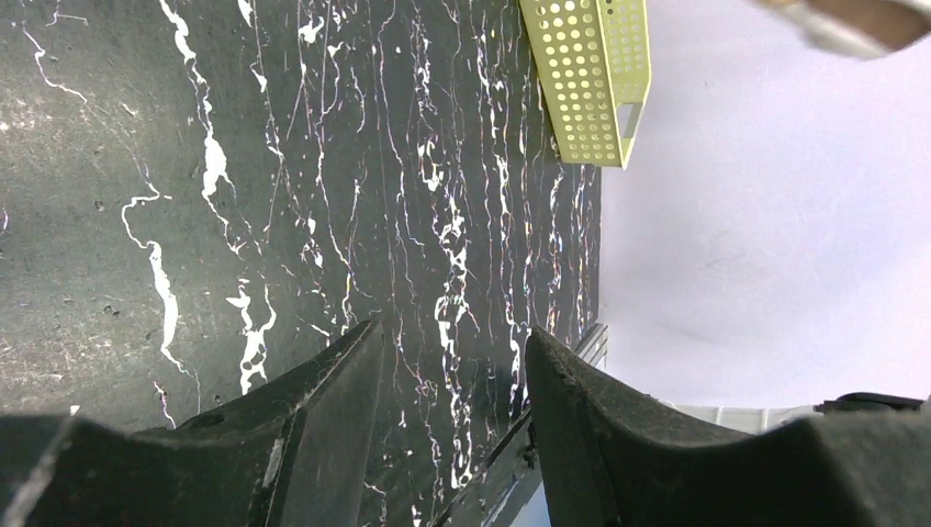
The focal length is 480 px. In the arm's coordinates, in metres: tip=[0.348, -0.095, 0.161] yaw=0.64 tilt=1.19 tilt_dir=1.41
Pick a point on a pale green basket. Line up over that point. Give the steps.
Pale green basket: pixel (590, 37)
Where the gripper would land: (182, 282)
Offset right in the image ≈ 0.396 m
Offset up in the image ≈ 0.194 m
Image right, in the arm's axes = (cos(yaw), sin(yaw)) = (cos(0.64), sin(0.64)) = (0.802, 0.597)
Image up, in the arm's axes = (-sin(yaw), cos(yaw)) = (-0.597, 0.802)
Move = offset right × image right + offset up × image up = 0.396 × (0.802, 0.597) + 0.194 × (-0.597, 0.802) = (0.202, 0.392) m
Goal = tip + move = (0.348, -0.095) + (0.202, 0.392) = (0.550, 0.297) m
Length of the move = √(0.202² + 0.392²) = 0.441 m
Lined up before moving (within 0.02 m)? 0.441 ≥ 0.02, so no
